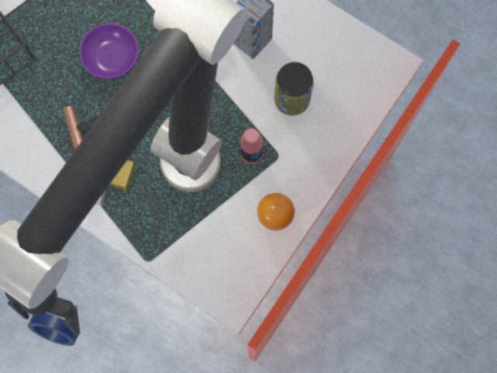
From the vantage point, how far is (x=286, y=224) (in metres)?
1.785

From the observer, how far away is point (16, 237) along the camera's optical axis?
1336mm

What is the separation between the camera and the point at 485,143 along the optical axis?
2.655m

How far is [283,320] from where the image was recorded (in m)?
2.528

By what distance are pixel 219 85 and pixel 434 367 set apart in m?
1.155

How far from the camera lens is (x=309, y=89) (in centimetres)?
178.1

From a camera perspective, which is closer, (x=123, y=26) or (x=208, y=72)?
(x=208, y=72)

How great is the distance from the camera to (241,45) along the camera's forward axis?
75.09 inches

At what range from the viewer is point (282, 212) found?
69.67 inches

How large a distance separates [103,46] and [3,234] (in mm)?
726

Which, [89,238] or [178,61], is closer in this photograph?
[178,61]

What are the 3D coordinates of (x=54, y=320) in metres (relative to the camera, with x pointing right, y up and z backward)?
(-0.373, -0.258, -1.593)

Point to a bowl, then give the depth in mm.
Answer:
(109,50), 1931 mm

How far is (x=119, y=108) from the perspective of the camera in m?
1.302

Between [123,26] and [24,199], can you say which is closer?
[123,26]

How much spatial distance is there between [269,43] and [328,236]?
20.41 inches

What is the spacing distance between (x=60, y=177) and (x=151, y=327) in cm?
128.2

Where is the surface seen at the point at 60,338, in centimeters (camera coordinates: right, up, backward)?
(-37.9, -30.6, -166.4)
